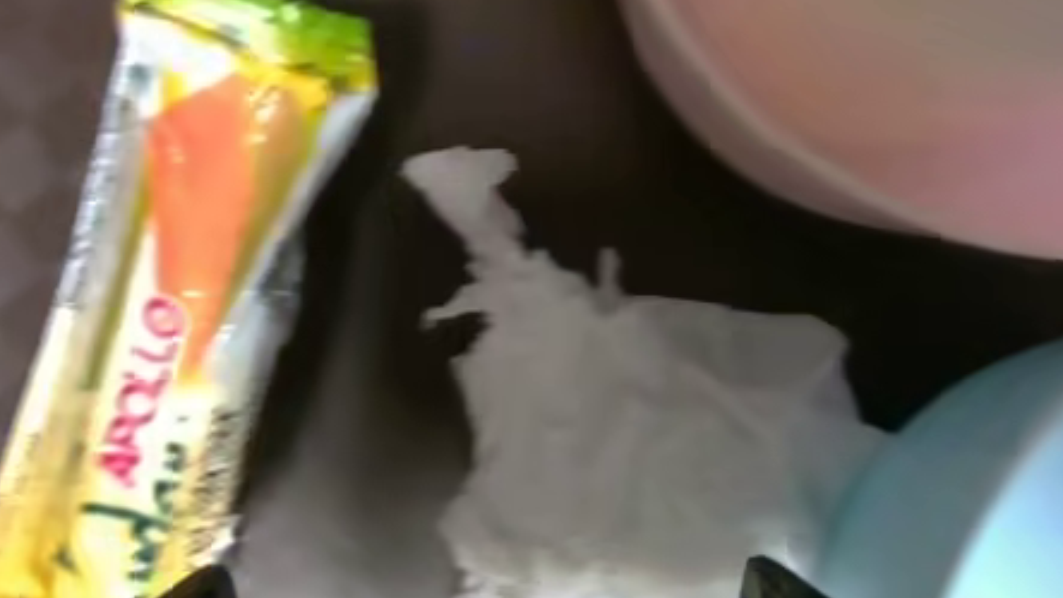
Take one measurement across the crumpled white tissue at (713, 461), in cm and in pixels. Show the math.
Physical span ≈ 6.6 cm
Edges: (472, 467), (854, 459)
Span in the image = √((854 - 472)² + (467 - 459)²) = 382 px
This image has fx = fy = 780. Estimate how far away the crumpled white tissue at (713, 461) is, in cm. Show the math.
Distance from the camera = focal length · physical span / span in the image = 780 · 6.6 / 382 = 13.5 cm
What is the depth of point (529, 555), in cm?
13.7
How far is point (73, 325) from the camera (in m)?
0.123
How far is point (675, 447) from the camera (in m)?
0.136
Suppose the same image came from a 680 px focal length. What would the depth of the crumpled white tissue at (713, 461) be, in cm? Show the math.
Distance from the camera = focal length · physical span / span in the image = 680 · 6.6 / 382 = 11.7 cm
